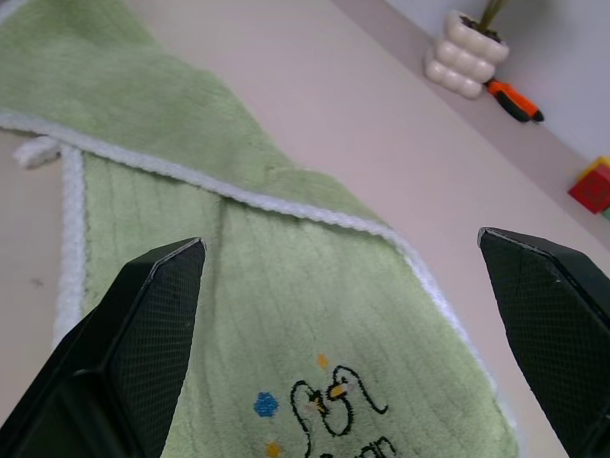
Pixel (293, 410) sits 6.8 in from the camera.
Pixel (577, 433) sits 2.6 in from the camera.
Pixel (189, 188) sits 9.2 in from the camera.
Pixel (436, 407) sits 7.8 in from the camera.
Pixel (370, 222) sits 10.0 in from the camera.
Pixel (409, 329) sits 8.8 in from the camera.
